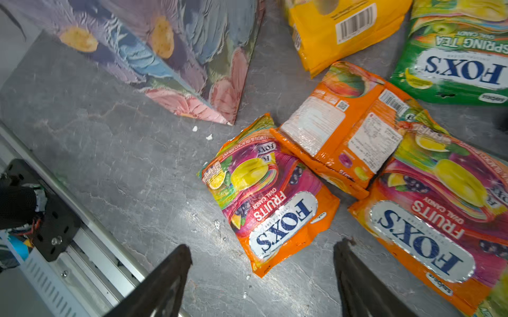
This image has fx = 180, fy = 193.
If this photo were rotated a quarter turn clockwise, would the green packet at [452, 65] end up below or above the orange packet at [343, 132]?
below
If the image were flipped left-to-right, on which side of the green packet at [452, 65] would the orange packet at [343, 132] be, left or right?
right
